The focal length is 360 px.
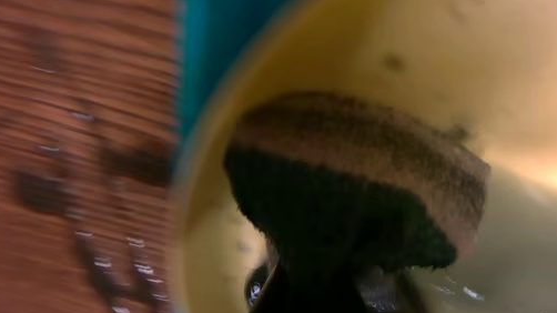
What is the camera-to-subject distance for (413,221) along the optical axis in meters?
0.083

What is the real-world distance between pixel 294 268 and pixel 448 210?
0.130 feet

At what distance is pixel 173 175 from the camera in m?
0.112

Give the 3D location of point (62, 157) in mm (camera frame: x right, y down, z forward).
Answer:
(-68, 0, 119)

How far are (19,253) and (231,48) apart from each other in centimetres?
12.0

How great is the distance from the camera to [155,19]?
9.3 centimetres

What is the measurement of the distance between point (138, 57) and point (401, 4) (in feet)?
0.224

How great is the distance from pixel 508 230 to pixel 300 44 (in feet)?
0.230

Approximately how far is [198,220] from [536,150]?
8.8 cm

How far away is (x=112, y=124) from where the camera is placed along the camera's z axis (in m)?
0.110

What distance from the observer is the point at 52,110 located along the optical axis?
0.112m

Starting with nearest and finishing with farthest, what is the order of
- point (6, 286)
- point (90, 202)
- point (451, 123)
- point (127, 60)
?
point (451, 123), point (127, 60), point (90, 202), point (6, 286)

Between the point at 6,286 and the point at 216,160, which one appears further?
the point at 6,286

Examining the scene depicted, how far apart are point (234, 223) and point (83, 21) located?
0.220ft

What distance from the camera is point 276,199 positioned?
0.084m

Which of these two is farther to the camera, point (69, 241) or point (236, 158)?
point (69, 241)

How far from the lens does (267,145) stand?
0.276ft

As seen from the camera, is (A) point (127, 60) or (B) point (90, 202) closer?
(A) point (127, 60)

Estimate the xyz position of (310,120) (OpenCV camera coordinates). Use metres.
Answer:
(0.008, -0.009, 0.085)

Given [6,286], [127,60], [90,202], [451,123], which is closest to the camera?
[451,123]

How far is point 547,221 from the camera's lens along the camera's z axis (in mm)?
84

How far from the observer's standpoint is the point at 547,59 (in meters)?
0.068

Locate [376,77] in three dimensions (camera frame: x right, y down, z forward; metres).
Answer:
(0.022, -0.018, 0.079)
